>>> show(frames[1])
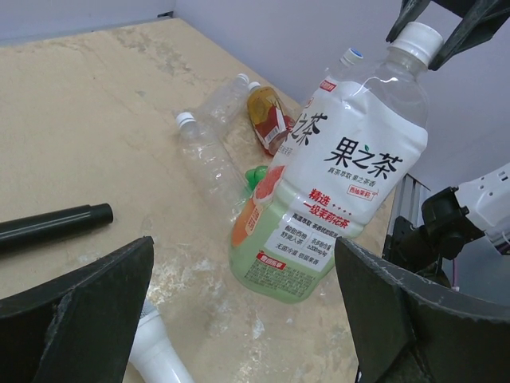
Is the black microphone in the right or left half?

Left

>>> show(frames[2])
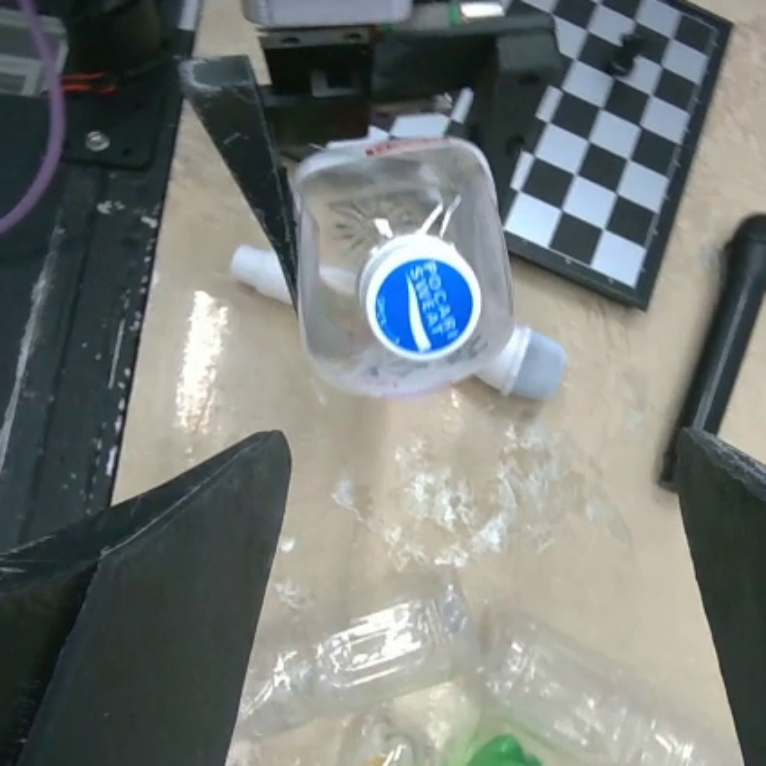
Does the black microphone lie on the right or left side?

Right

